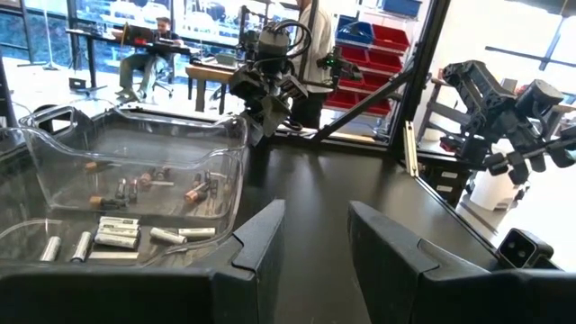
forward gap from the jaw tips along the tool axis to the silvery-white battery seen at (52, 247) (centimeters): 12.0
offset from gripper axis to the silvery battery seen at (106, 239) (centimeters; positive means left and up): [+18.8, -10.7]
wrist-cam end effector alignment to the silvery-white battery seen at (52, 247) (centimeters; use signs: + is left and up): [+22.3, -10.1]
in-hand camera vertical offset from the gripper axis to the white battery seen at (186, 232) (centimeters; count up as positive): -11.6
